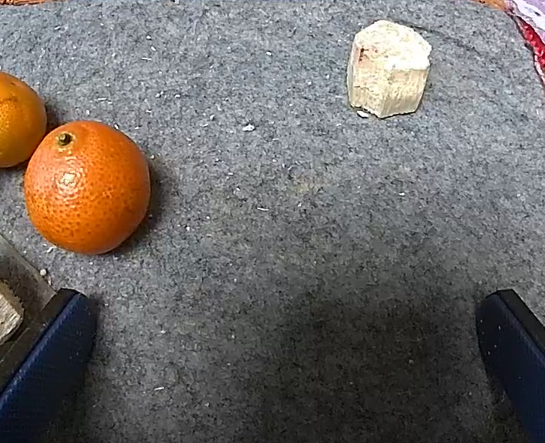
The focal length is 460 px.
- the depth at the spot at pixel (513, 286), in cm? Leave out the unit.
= 11.4
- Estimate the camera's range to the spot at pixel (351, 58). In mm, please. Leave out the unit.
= 142
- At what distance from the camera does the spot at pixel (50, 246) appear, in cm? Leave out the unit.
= 12.4
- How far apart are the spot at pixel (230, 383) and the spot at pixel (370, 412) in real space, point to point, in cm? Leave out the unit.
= 3.4
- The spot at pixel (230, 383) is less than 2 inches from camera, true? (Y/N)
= N.
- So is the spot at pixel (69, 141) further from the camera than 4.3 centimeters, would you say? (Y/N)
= Y.
